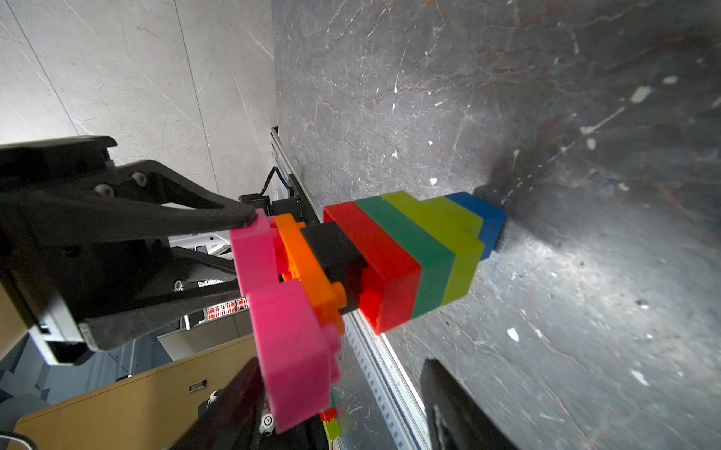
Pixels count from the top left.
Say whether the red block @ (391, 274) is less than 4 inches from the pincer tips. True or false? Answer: True.
